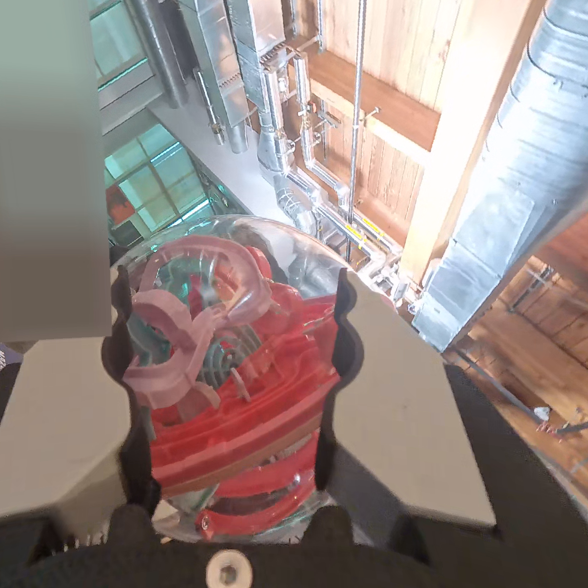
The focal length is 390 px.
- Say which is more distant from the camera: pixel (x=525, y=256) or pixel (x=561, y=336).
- Pixel (x=561, y=336)
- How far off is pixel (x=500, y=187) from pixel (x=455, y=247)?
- ~0.53m
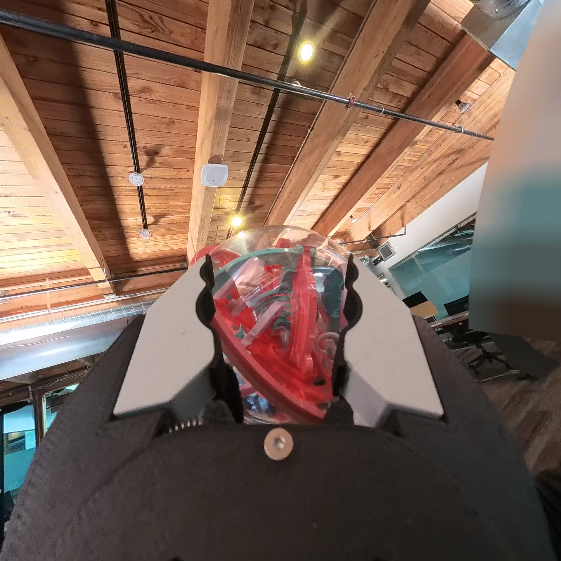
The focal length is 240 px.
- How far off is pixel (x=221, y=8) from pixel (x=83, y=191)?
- ~2.00m
